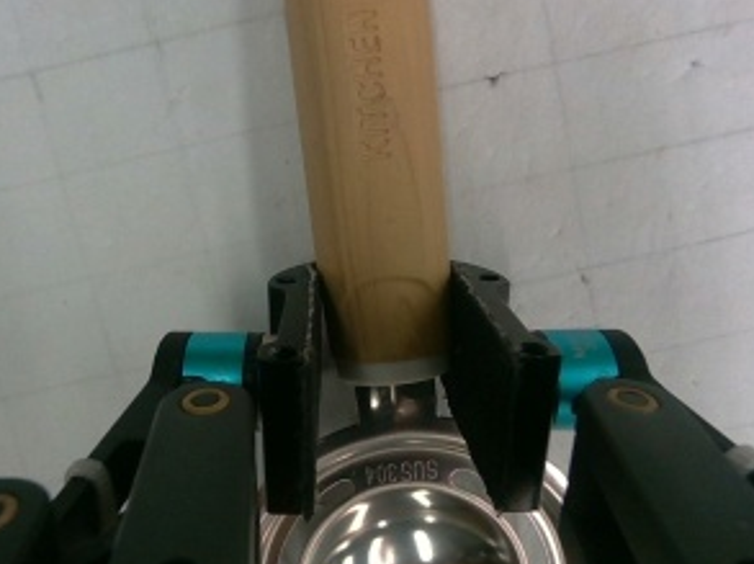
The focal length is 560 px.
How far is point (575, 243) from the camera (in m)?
0.11
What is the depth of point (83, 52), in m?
0.10
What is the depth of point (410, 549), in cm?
8.8
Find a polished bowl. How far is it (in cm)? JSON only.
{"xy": [405, 534], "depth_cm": 8.8}
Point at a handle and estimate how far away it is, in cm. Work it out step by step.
Position in the image: (356, 19)
Edges: (307, 185), (440, 173)
Apparent size = sqrt((440 - 307)^2 + (185 - 173)^2) = 134 px
Actual size: about 2.0 cm
Depth = focal length * actual size / apparent size = 560 * 2.0 / 134 = 8.4 cm
